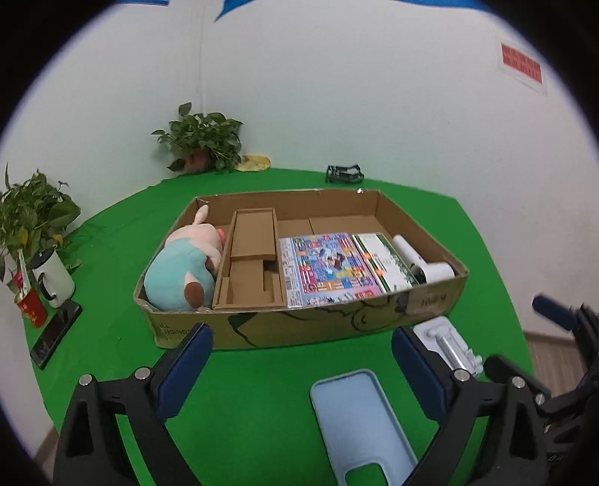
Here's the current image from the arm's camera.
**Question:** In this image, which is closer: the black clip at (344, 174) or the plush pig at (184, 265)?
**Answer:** The nearer one is the plush pig.

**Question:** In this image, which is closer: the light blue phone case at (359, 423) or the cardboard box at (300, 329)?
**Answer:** The nearer one is the light blue phone case.

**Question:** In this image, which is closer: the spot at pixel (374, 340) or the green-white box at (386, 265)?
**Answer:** The nearer one is the spot at pixel (374, 340).

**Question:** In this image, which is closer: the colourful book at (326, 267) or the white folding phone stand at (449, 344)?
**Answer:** The nearer one is the white folding phone stand.

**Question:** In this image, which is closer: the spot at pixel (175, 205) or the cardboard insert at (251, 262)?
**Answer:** The nearer one is the cardboard insert at (251, 262).

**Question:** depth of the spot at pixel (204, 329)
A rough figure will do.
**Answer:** 10cm from the camera.

